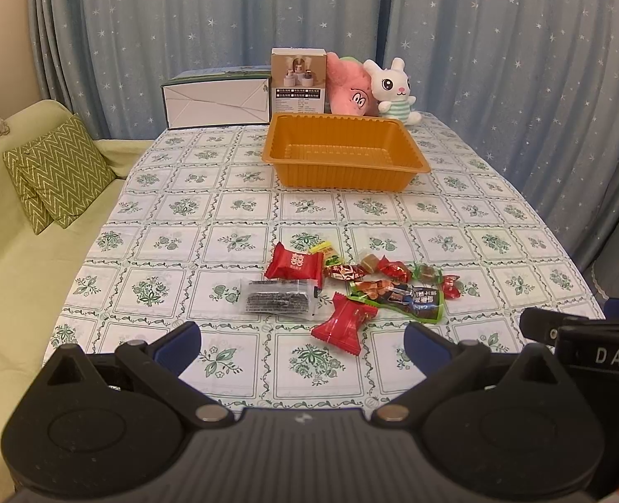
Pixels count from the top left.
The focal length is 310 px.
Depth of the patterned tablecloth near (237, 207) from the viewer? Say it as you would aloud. Forty-seven centimetres
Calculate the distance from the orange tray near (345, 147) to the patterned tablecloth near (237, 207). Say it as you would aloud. Twenty-eight centimetres
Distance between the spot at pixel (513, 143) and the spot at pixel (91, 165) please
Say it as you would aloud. One hundred sixty-four centimetres
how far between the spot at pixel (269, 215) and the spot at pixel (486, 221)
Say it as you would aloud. Thirty-seven centimetres
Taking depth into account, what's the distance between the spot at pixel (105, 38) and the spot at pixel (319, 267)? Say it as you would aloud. One hundred thirty-four centimetres
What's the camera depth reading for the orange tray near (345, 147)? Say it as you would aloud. Sixty-two centimetres
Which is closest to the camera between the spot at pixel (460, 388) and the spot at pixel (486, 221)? The spot at pixel (460, 388)
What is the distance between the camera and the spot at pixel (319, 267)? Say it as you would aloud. Thirty-seven centimetres
